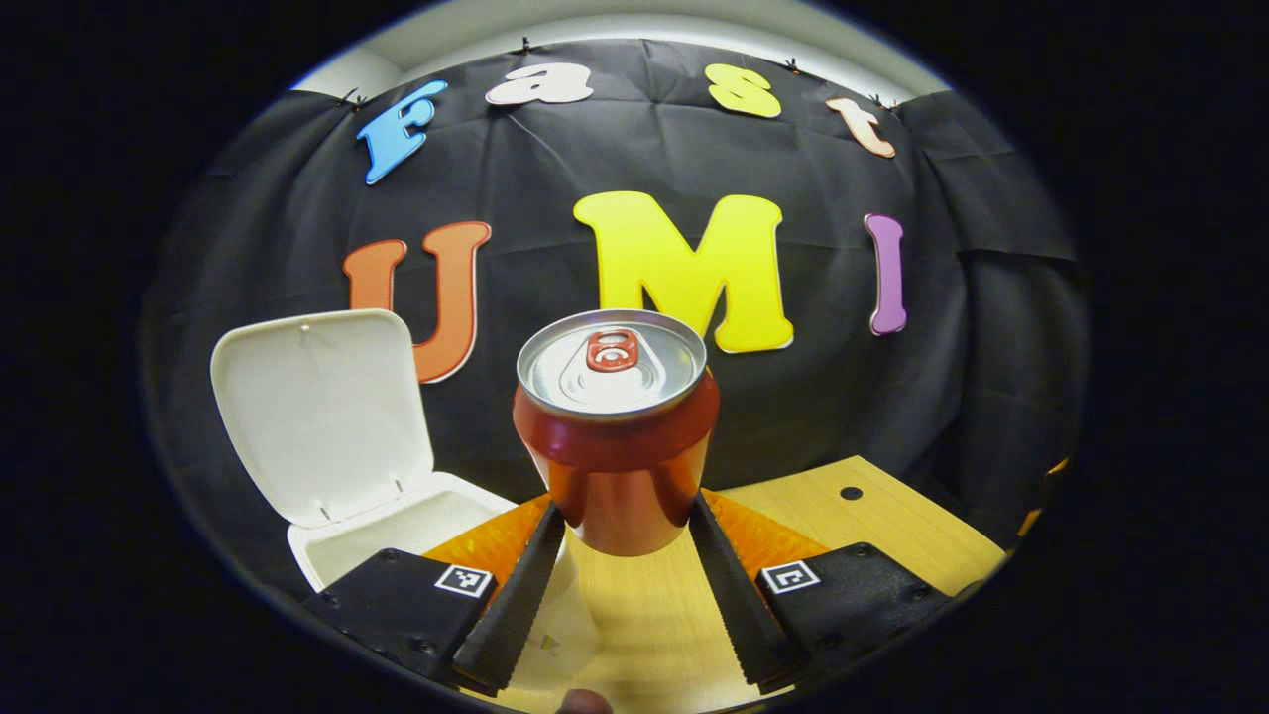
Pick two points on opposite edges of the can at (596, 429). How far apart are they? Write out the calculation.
Actual size ≈ 5.5 cm
Opposite edges: (514, 423), (709, 439)
Size in the image = √((709 − 514)² + (439 − 423)²) = 196 px
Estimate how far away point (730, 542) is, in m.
0.091
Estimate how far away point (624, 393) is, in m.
0.077
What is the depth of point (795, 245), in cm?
45.6
